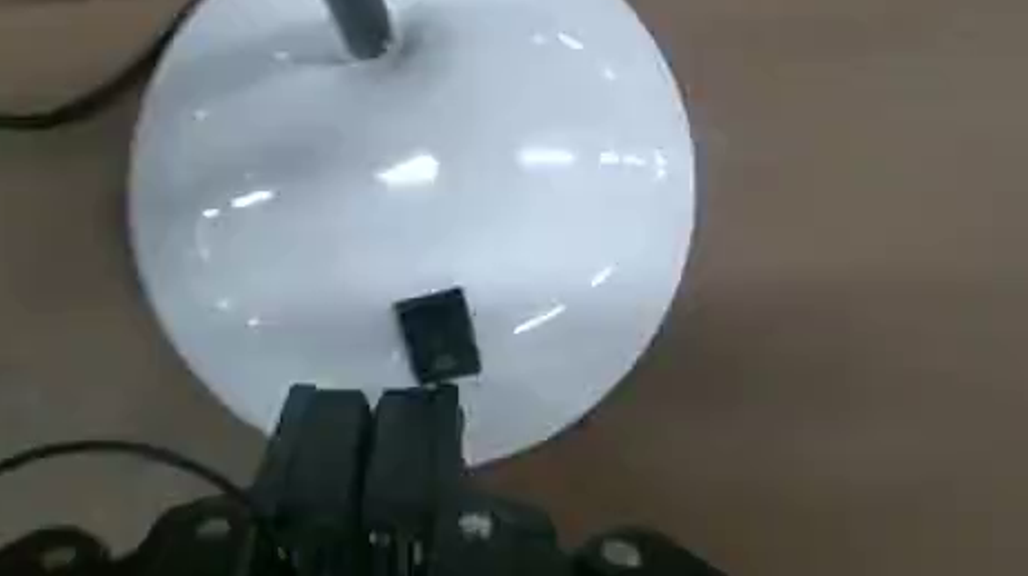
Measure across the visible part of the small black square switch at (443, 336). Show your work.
True size ≈ 1.5 cm
Edges: (407, 346), (473, 328)
Apparent size = √((473 − 407)² + (346 − 328)²) = 68 px
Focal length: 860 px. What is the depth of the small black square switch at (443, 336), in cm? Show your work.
Depth = focal length × true size ÷ apparent size = 860 × 1.5 ÷ 68 = 19.0 cm
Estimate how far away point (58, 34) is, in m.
0.228
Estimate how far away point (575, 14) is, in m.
0.214
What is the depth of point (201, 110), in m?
0.217
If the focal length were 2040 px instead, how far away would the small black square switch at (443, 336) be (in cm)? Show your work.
Depth = focal length × true size ÷ apparent size = 2040 × 1.5 ÷ 68 = 45.0 cm
